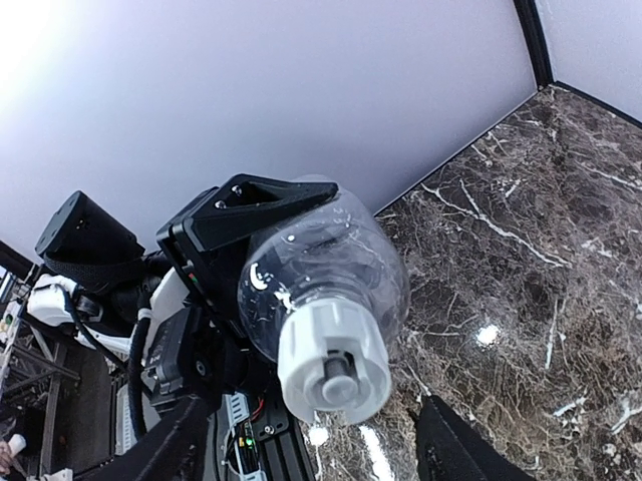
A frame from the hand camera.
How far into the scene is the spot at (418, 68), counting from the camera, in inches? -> In this image, the depth of the spot at (418, 68) is roughly 19.3 in.
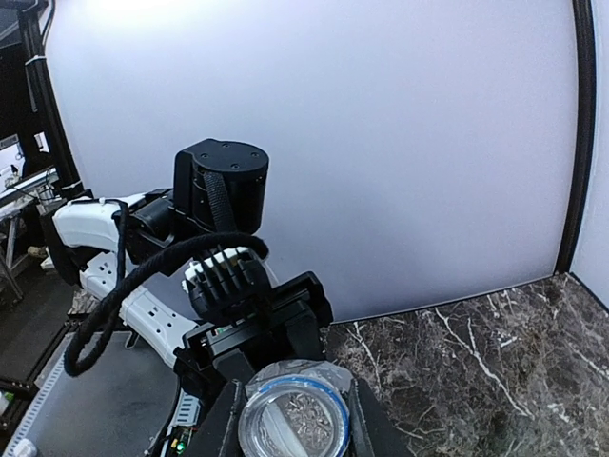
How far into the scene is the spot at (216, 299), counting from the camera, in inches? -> In this image, the depth of the spot at (216, 299) is roughly 5.3 in.
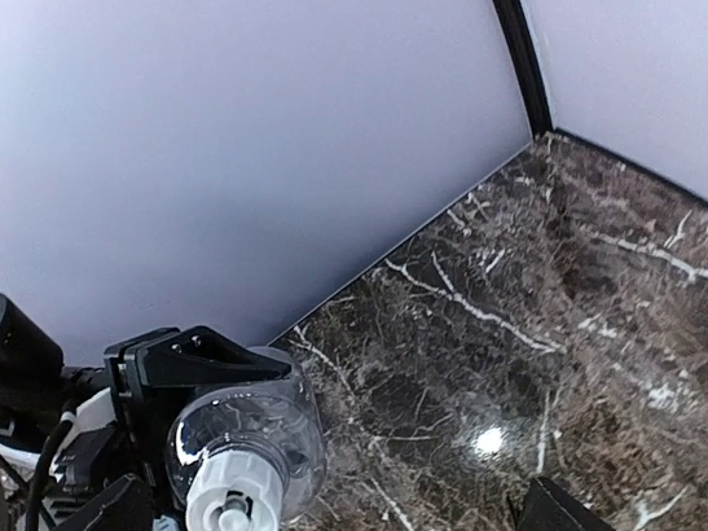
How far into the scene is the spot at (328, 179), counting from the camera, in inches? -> In this image, the depth of the spot at (328, 179) is roughly 23.3 in.
